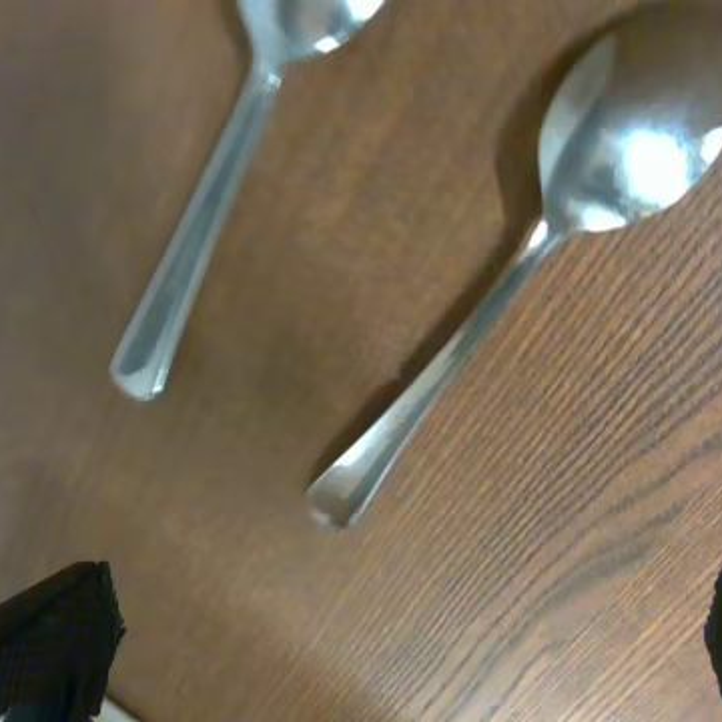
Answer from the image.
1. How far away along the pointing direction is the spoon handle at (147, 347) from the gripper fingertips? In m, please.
0.135
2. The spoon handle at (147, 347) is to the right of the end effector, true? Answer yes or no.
no
